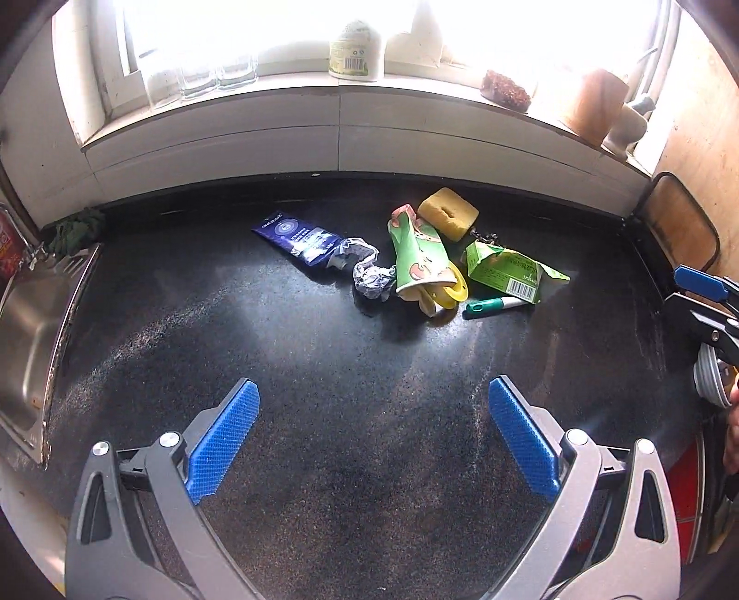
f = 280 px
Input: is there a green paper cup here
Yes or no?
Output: Yes.
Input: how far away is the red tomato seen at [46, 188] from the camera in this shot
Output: I'd need a view that shows the red tomato, and this one doesn't.
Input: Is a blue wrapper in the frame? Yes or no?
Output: Yes.
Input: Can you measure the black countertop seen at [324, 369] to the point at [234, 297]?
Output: 13.8 centimetres.
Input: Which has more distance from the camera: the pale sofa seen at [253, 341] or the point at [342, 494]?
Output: I can't see the pale sofa here.
